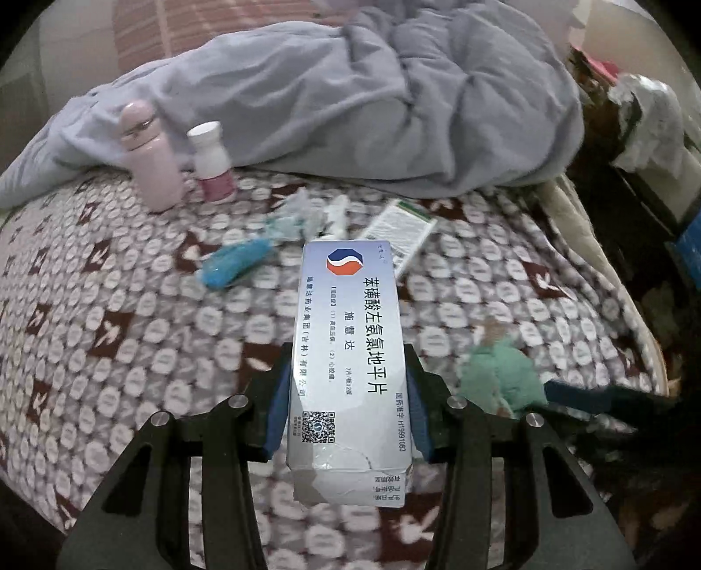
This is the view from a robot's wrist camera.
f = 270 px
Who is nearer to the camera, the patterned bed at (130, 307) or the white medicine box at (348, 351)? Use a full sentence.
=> Between the white medicine box at (348, 351) and the patterned bed at (130, 307), the nearer to the camera turns out to be the white medicine box.
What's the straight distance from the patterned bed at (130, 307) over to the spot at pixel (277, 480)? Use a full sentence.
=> The segment joining the patterned bed at (130, 307) and the spot at pixel (277, 480) has a length of 220 millimetres.
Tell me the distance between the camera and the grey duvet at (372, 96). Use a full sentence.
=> The distance between the lens and the grey duvet at (372, 96) is 240 millimetres.
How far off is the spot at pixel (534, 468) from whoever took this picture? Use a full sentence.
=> The spot at pixel (534, 468) has a depth from the camera of 45 millimetres.
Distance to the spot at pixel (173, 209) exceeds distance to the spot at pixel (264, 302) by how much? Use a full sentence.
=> Measured from the camera, the spot at pixel (173, 209) sits behind the spot at pixel (264, 302) by 77 millimetres.
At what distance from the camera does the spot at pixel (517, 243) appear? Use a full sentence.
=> The spot at pixel (517, 243) has a depth from the camera of 284 millimetres.
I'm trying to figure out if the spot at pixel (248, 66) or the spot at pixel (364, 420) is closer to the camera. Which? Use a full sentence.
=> Weighing the spot at pixel (248, 66) against the spot at pixel (364, 420) for camera distance, the nearer is the spot at pixel (364, 420).
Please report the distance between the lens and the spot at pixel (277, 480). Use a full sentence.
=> Along the camera's viewing axis, the spot at pixel (277, 480) is 143 millimetres out.
